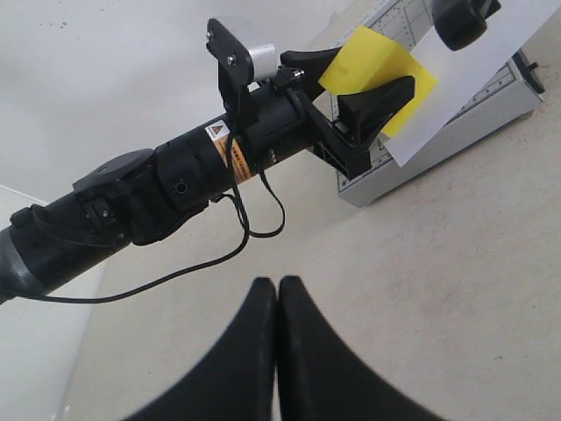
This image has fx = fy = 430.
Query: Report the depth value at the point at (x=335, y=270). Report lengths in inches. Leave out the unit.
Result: 17.0
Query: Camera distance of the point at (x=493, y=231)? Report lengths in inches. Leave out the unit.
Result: 12.4
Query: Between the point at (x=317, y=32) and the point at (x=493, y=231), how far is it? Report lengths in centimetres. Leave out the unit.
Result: 47.5
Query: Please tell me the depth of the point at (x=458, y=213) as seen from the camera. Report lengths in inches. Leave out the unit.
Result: 13.6
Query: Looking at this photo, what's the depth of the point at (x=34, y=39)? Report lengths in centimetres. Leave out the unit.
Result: 69.6
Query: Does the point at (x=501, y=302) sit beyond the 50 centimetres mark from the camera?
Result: No
